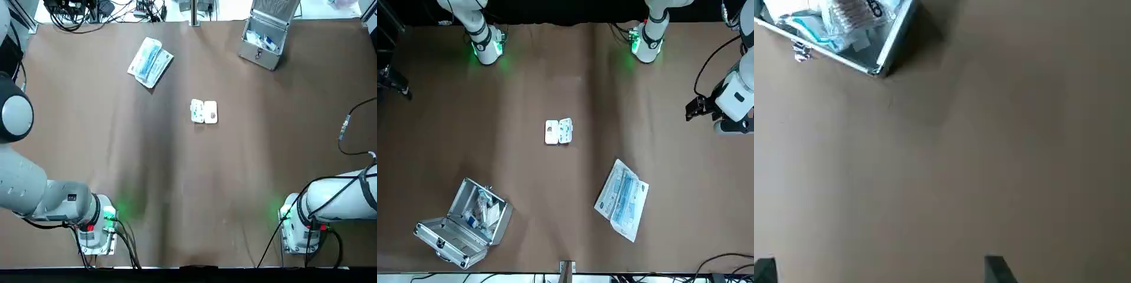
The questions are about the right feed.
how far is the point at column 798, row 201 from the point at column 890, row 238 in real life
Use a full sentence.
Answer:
The 3D distance between the point at column 890, row 238 and the point at column 798, row 201 comes to 18.5 centimeters.
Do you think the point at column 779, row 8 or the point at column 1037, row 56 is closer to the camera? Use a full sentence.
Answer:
In the comparison between the point at column 779, row 8 and the point at column 1037, row 56, the closer to the camera is the point at column 779, row 8.
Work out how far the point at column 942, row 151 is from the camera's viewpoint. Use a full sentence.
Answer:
The distance from the camera to the point at column 942, row 151 is 65.4 centimeters.
